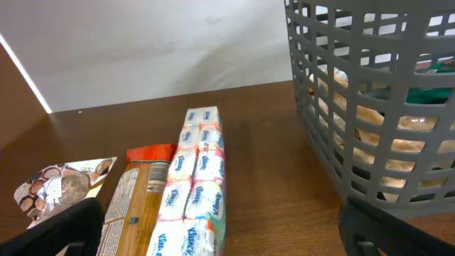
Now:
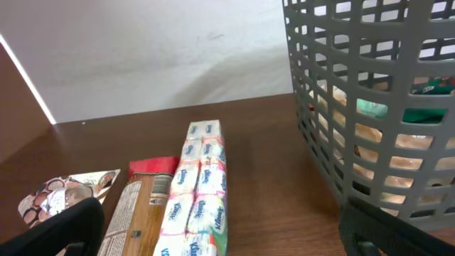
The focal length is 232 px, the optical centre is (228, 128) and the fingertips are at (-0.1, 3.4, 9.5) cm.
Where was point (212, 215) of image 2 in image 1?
[210, 201]
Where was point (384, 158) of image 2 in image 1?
[386, 143]
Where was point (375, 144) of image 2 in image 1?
[376, 127]
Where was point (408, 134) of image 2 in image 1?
[411, 115]
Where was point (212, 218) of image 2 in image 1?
[210, 204]
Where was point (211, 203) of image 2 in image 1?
[209, 189]
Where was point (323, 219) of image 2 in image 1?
[322, 204]
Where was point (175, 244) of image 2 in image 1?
[172, 230]
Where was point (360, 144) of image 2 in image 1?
[361, 128]
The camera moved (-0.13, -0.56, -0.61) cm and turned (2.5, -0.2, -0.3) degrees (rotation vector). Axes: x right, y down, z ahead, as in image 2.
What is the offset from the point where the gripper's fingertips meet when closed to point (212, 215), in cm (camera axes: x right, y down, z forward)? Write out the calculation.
Same point in image 1: (210, 201)
Lens distortion: small
Without the rotation = (210, 201) rotated by (-2.5, 0.2, 0.3) degrees = (210, 212)
Shift in y = 212 − 215 = -3 px, too small to triangulate
Estimated depth ≈ 23.3 cm
Right of the camera = (x − centre x) × depth / focal length = (212 − 228) × 23.3 / 232 = -1.6 cm
Down from the camera = (y − centre y) × depth / focal length = (215 − 128) × 23.3 / 232 = 8.7 cm
From the fingertips = (right, down, depth) − fingertips = (-1.6, 8.7, 23.3) − (-0.1, 3.4, 9.5) = (-1.5, 5.3, 13.8) cm
Between the fingers? no
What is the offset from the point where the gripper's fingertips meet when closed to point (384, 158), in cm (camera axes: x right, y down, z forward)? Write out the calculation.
Same point in image 1: (386, 143)
Lens distortion: small
Without the rotation = (386, 143) rotated by (-2.5, 0.2, 0.3) degrees = (388, 154)
Shift in x = 388 − 384 = 4 px, too small to triangulate
Estimated depth ≈ 18.4 cm
Right of the camera ≈ 12.6 cm
Down from the camera ≈ 2.4 cm
From the fingertips = (right, down, depth) − fingertips = (12.6, 2.4, 18.4) − (-0.1, 3.4, 9.5) = (12.7, -1.0, 8.9) cm
Between the fingers? no
